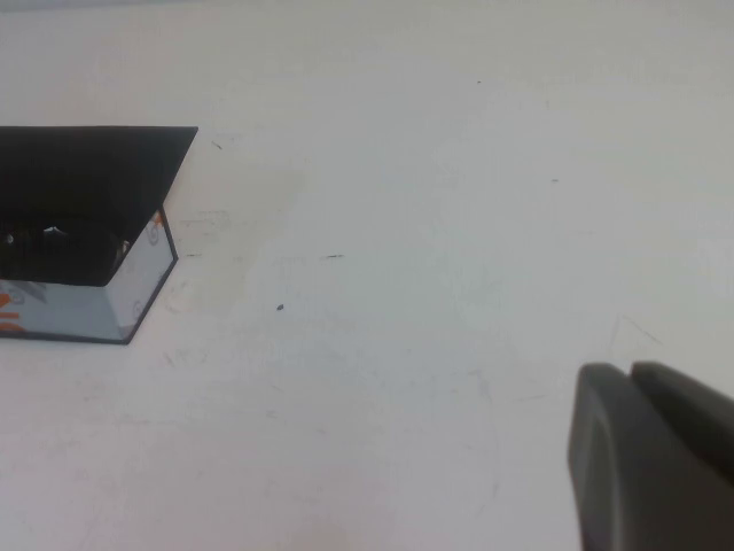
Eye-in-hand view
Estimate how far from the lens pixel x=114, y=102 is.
21.3 in
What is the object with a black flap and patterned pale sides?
A box
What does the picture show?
A scuffed white surface with an open-topped, black-lidded box at the left edge and part of a dark gripper at the lower right.
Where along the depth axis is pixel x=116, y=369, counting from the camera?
12.6 in
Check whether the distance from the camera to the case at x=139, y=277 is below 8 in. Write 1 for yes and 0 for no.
0
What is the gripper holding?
The gripper doesn't appear to be holding anything.
